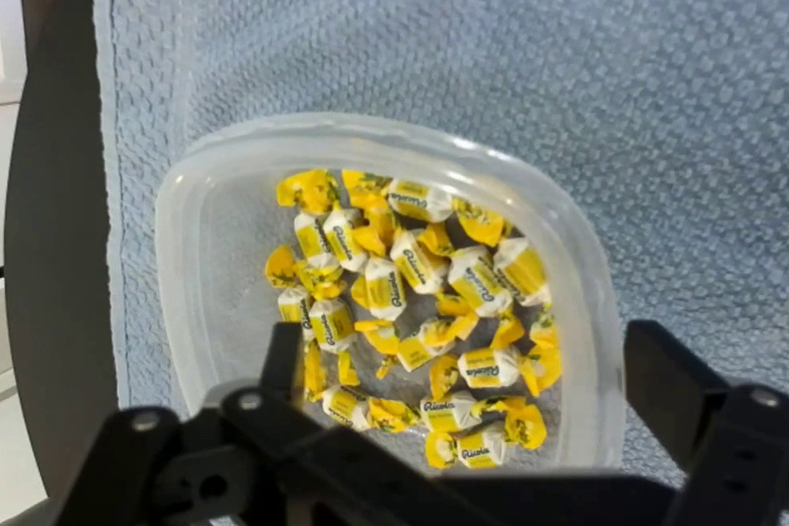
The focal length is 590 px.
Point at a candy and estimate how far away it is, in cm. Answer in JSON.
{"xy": [472, 280], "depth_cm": 20.7}
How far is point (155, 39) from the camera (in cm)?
27.3
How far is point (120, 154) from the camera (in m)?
0.32
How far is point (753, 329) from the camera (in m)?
0.18
